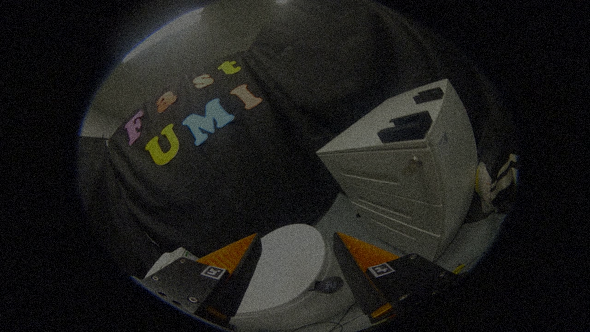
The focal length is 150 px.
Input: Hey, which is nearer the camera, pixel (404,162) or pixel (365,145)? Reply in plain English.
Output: It's pixel (404,162).
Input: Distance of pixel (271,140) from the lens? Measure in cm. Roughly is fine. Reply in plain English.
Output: I'd estimate 107 cm.
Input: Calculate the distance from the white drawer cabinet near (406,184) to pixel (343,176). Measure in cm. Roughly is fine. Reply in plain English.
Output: About 23 cm, straight-line.
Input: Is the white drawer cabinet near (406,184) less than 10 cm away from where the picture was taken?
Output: nope
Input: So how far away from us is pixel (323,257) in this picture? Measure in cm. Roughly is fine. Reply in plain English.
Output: 24 cm, roughly.
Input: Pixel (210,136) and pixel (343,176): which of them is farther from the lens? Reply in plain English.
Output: Pixel (210,136) is further.
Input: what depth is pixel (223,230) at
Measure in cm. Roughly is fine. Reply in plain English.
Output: I'd estimate 87 cm.
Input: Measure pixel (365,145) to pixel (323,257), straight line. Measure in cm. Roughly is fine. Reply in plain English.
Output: Best guess: 25 cm.
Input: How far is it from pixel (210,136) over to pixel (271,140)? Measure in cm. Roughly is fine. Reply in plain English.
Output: 45 cm
